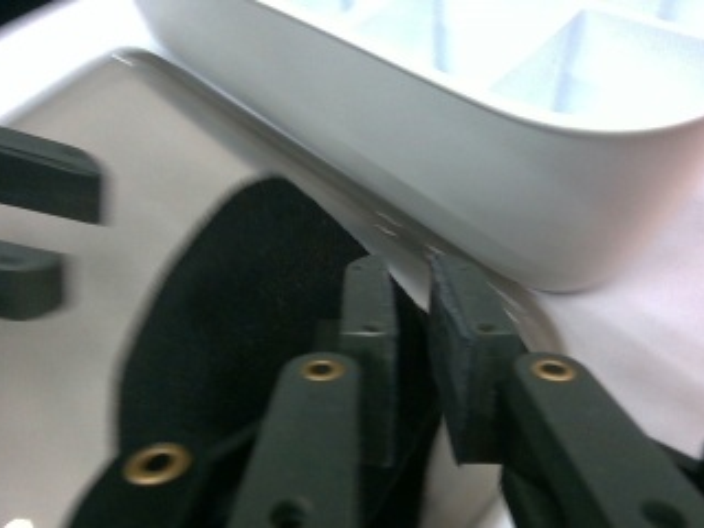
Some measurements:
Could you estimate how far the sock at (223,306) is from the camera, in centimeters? Estimated at 16.5 cm.
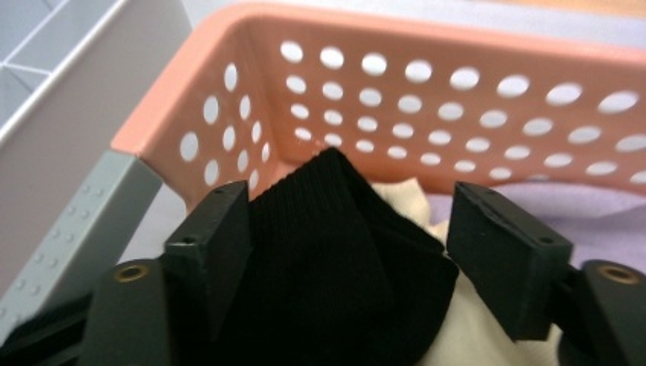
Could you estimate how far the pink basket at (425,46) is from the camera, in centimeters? Estimated at 10.2 cm.
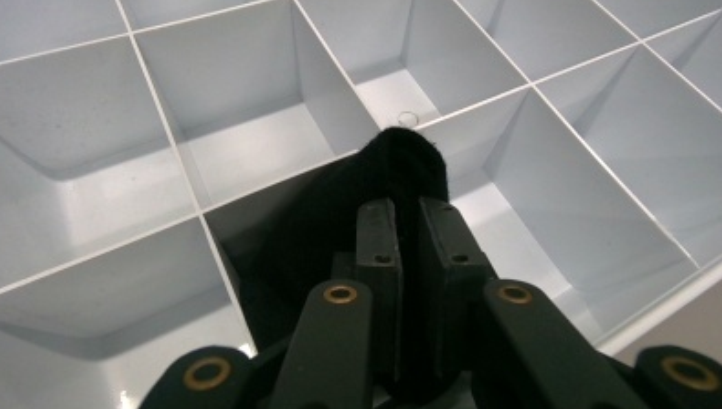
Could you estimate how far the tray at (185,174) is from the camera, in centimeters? Estimated at 11.8 cm.
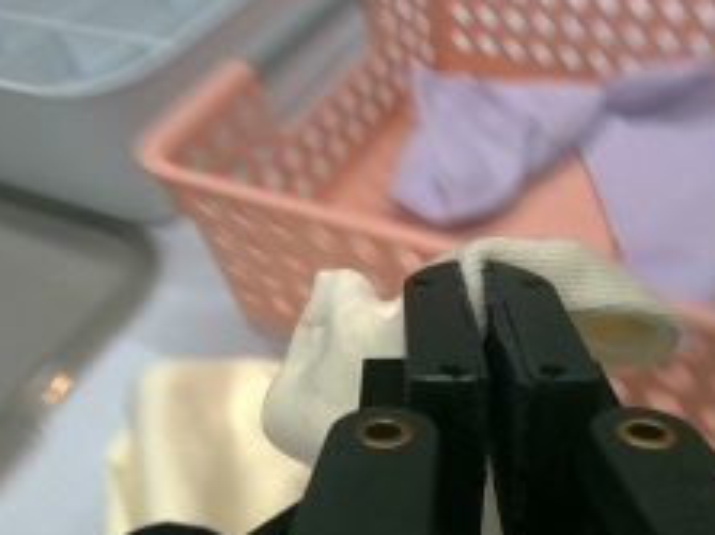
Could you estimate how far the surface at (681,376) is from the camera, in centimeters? Estimated at 17.3 cm.
